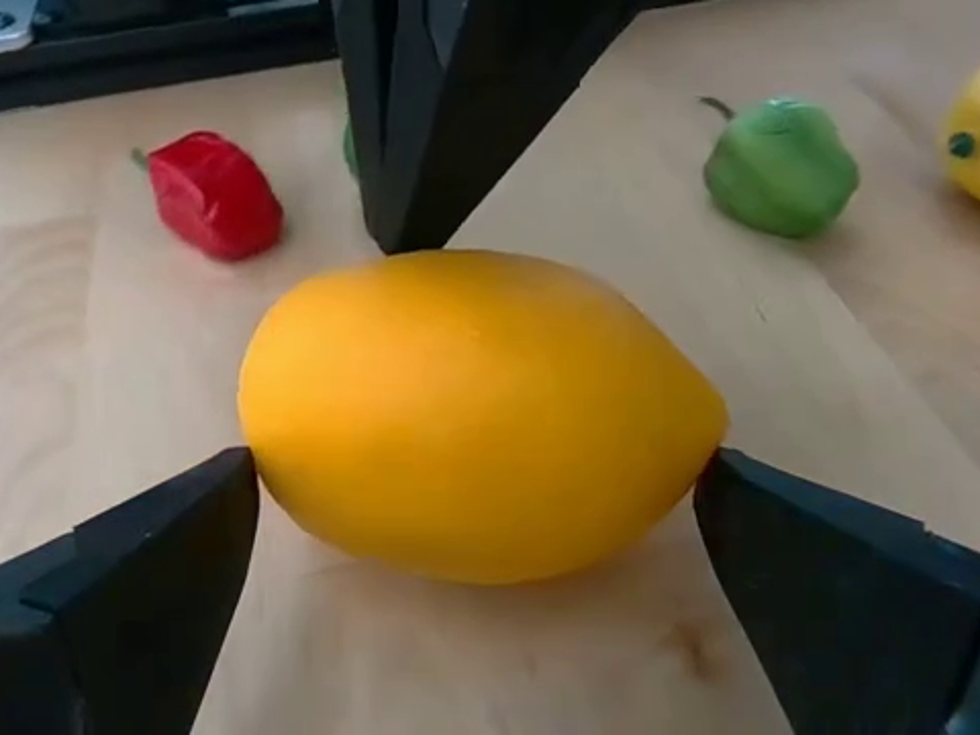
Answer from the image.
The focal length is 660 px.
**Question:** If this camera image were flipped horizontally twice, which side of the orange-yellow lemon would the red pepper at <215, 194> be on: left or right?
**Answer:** left

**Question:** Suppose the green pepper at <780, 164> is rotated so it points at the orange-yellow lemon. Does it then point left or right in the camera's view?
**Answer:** left

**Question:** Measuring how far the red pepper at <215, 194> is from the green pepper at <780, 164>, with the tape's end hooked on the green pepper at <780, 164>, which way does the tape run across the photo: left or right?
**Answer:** left

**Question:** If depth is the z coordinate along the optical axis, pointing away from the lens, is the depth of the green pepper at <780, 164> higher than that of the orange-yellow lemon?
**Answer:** yes

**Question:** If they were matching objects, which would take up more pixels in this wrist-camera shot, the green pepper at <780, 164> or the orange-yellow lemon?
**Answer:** the orange-yellow lemon

